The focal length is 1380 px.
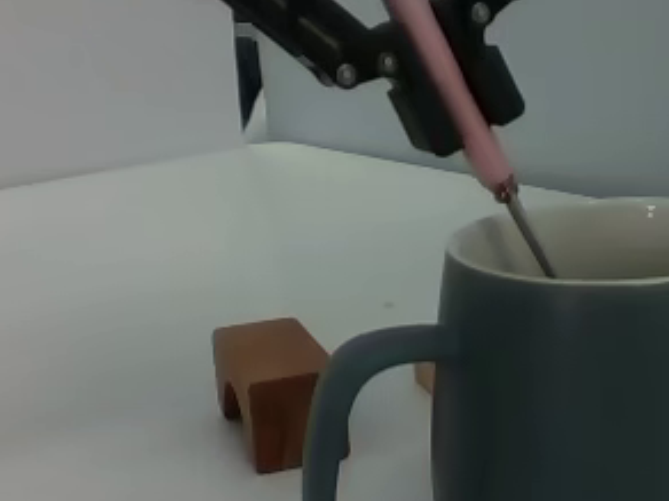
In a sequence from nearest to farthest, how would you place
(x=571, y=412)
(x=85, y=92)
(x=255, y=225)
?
(x=571, y=412) → (x=255, y=225) → (x=85, y=92)

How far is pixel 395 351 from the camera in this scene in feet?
1.006

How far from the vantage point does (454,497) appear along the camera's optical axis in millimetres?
322

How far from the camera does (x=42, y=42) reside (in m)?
0.889

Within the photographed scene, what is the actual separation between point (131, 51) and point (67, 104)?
0.182 feet

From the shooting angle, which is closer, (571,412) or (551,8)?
(571,412)

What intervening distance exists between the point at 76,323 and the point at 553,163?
30.8cm

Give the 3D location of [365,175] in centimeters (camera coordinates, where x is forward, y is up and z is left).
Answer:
(86.8, 4.7, -1.9)

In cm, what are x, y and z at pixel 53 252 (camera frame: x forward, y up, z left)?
(71.9, -0.1, 14.1)

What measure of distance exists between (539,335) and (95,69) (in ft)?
2.174

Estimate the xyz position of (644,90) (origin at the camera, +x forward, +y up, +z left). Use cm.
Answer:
(71.2, 8.4, -16.2)

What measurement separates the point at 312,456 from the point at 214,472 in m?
0.124

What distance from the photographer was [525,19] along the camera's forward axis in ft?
2.524

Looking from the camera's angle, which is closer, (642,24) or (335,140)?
(642,24)

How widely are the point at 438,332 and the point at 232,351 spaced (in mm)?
151

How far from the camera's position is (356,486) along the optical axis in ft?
1.342

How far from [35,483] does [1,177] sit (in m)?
0.489

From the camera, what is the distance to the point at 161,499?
0.412m

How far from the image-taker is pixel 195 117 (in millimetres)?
960

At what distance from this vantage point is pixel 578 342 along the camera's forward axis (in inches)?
11.43

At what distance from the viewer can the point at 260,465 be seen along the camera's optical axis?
16.62 inches

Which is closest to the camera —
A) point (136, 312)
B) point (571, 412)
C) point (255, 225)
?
point (571, 412)

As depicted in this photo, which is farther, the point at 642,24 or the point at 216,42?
the point at 216,42
